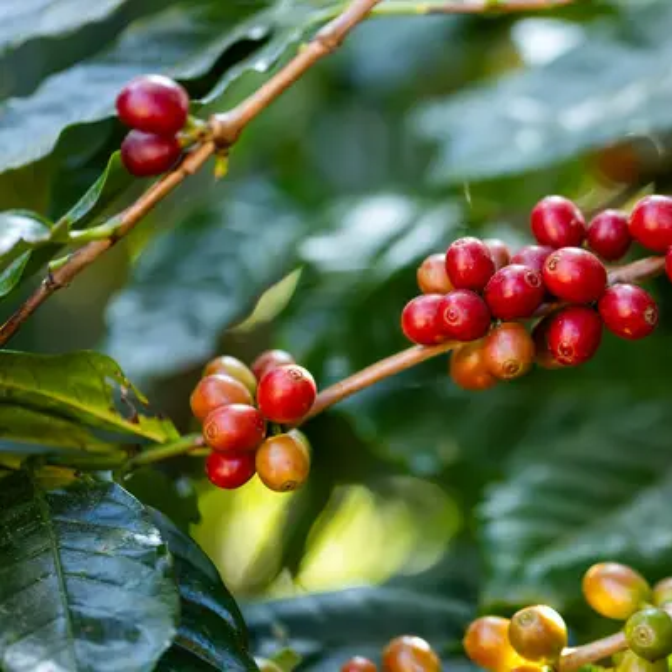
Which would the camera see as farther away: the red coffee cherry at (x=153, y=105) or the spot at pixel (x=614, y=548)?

The spot at pixel (x=614, y=548).

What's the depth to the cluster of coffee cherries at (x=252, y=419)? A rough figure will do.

Approximately 34 cm.

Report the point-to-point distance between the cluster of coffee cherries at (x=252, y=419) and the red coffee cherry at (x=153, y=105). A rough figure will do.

Approximately 7 cm.

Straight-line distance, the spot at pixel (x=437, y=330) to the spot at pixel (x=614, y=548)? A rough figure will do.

Approximately 13 cm.

